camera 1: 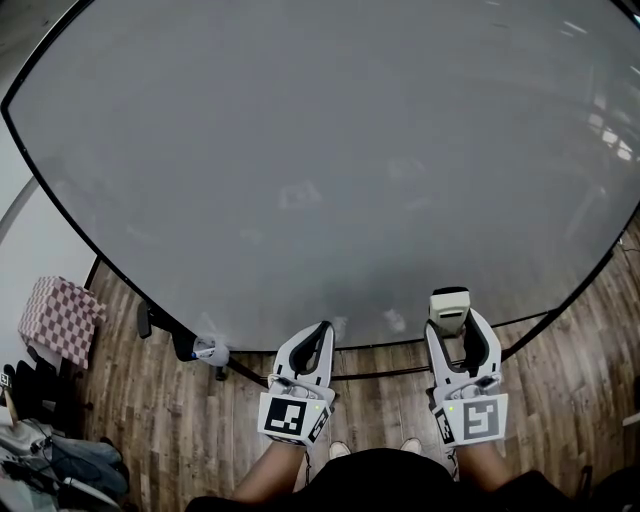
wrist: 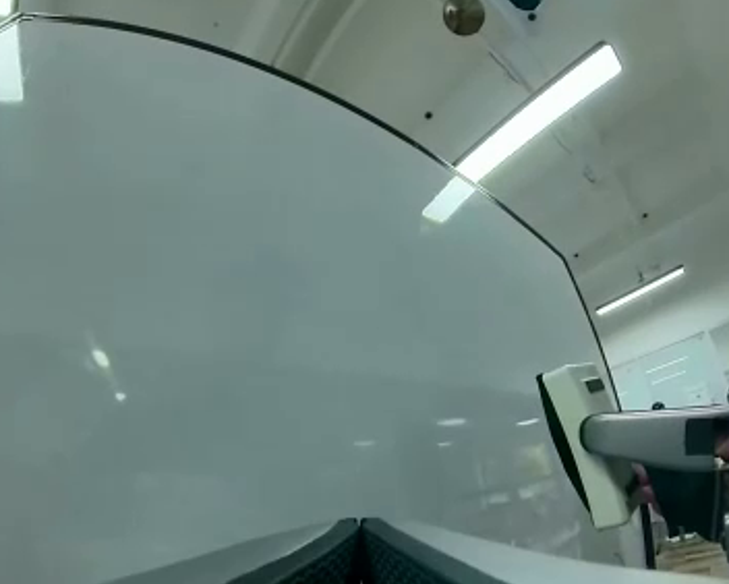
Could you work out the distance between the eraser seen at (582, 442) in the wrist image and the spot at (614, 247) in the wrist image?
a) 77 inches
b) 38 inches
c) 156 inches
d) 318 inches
c

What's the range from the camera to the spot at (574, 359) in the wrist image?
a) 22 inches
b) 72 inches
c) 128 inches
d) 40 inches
a

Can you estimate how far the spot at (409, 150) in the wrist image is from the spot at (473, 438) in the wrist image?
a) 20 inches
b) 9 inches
a

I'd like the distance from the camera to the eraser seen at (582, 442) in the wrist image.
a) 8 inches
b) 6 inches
b

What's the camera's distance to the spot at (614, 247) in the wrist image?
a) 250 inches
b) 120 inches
b

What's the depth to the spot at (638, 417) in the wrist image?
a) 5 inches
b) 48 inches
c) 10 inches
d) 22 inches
a

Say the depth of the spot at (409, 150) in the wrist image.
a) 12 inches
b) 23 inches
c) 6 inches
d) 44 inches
b

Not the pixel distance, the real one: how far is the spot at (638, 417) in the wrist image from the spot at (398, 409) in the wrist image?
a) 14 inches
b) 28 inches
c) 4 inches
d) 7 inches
d

